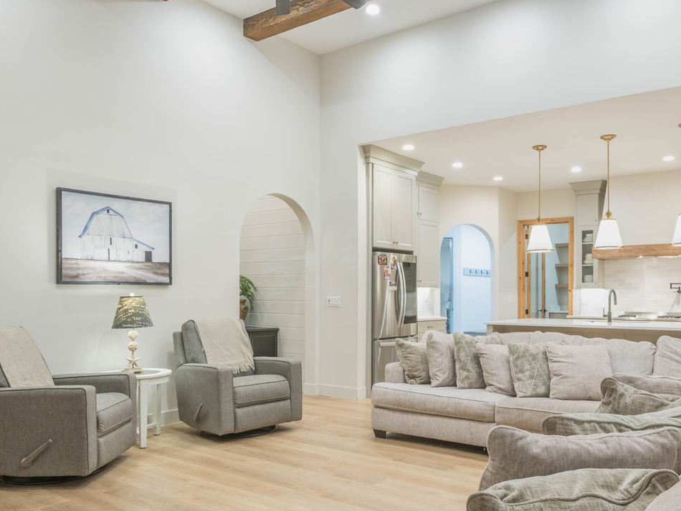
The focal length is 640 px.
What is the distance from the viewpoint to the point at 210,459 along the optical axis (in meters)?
4.51

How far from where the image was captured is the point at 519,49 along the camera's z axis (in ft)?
19.1

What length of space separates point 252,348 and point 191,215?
1.63 metres

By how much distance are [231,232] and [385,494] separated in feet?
11.6

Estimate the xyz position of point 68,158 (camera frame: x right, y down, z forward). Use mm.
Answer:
(-2123, -744, 5319)

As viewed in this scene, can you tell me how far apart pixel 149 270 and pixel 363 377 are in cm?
258

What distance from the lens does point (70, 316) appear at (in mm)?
5241

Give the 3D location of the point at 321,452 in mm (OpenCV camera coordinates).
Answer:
(-128, 1460, 4633)

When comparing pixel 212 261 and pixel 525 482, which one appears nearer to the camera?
pixel 525 482

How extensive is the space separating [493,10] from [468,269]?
5.54 m

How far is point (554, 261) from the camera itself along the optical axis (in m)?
10.1

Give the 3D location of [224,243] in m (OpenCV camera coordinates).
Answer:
(-1.11, -0.10, 6.40)

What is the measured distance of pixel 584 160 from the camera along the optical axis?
7.88m

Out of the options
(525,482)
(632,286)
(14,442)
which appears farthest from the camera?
(632,286)

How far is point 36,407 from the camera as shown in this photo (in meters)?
3.93

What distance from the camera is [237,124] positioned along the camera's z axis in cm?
660

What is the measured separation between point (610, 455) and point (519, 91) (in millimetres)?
4814

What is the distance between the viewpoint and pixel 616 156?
24.8 ft

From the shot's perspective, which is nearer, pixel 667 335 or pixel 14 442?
pixel 14 442

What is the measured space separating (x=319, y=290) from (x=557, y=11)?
12.3 ft

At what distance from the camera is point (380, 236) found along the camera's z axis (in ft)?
23.9

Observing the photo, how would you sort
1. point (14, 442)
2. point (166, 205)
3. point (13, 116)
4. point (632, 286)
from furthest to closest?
point (632, 286)
point (166, 205)
point (13, 116)
point (14, 442)

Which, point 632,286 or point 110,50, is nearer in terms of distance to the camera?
point 110,50
